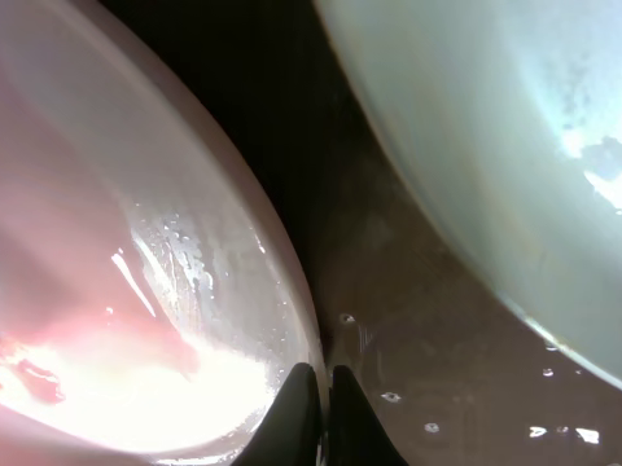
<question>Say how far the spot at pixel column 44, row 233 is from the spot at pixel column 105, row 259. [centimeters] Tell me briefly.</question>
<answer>It's about 1.5 cm.</answer>
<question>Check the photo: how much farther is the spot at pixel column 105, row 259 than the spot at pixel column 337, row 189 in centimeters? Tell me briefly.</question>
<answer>2.0 cm more distance.</answer>
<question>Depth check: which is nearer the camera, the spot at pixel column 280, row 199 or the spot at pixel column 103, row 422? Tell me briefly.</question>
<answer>The spot at pixel column 280, row 199 is in front.</answer>
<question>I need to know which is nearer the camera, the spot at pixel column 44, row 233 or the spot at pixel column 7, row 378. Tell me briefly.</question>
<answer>The spot at pixel column 44, row 233, it seems.</answer>
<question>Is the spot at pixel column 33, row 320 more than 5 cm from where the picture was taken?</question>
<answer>yes</answer>
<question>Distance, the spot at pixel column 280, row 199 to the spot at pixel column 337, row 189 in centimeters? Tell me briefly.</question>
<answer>I get 1.1 cm.</answer>
